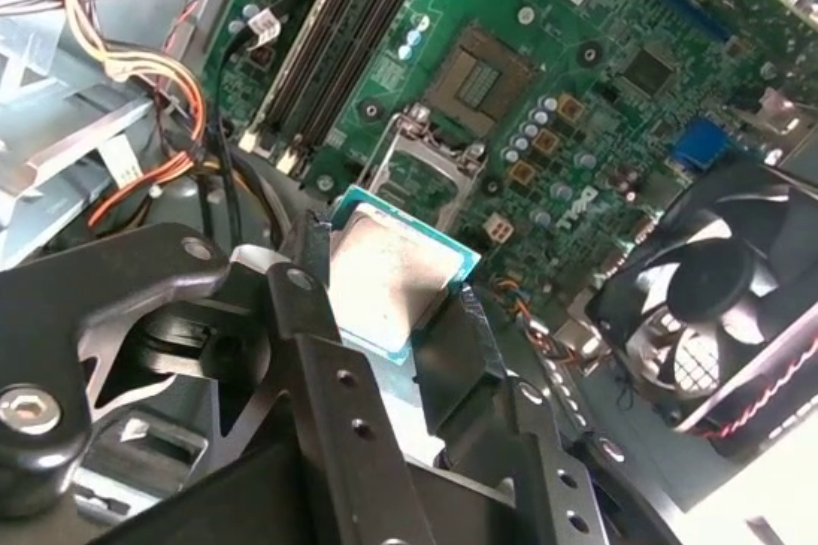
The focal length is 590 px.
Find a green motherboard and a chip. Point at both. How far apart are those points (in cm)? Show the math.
Green motherboard: pixel (590, 91), depth ≈ 28.7 cm
Chip: pixel (484, 76), depth ≈ 28.2 cm
Offset in the image plane ≈ 5.4 cm
Depth offset = 28.7 − 28.2 = 0.5 cm
Total distance = √(offset in the image plane² + depth offset²) = √(5.4² + 0.5²) = 5.4 cm
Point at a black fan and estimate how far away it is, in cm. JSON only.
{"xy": [706, 312], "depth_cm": 22.2}
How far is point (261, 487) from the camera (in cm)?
7.2
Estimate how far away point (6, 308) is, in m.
0.075
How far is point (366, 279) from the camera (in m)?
0.149
